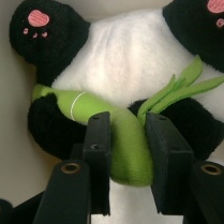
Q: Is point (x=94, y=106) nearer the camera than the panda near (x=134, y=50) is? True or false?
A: true
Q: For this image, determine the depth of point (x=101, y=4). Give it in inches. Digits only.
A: 7.6
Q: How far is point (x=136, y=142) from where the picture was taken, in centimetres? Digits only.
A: 9.4
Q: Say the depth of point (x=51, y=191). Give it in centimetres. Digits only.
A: 5.9
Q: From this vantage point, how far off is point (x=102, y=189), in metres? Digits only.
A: 0.076
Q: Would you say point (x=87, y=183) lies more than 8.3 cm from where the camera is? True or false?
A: false
